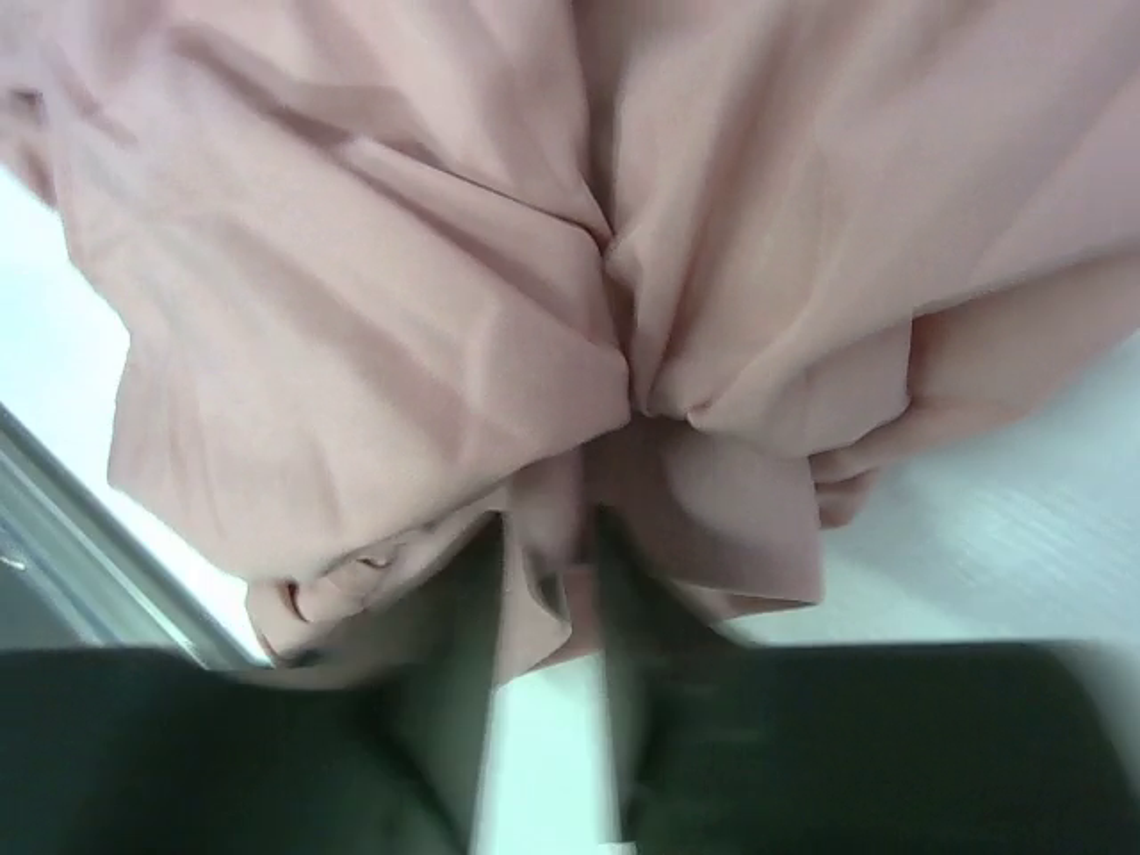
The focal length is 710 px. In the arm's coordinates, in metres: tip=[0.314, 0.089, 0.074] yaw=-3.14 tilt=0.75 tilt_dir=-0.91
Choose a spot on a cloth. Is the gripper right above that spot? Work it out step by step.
Cloth: at (679, 262)
Going straight down, the gripper lands at: (548, 523)
Gap right in the image ~ 0.022 m
Gap up in the image ~ 0.053 m
Image right, in the arm's axes = (cos(yaw), sin(yaw)) = (cos(-3.14), sin(-3.14)) = (-1.000, -0.002)
Image up, in the arm's axes = (-sin(yaw), cos(yaw)) = (0.002, -1.000)
Move = gap right * image right + gap up * image up = 0.022 * (-1.000, -0.002) + 0.053 * (0.002, -1.000) = (-0.022, -0.053) m
Goal = tip + move = (0.314, 0.089) + (-0.022, -0.053) = (0.292, 0.036) m
Distance to move = sqrt((-0.022)**2 + (-0.053)**2) = 0.057 m
Lined up (within 0.02 m)? 0.057 >= 0.02, so no
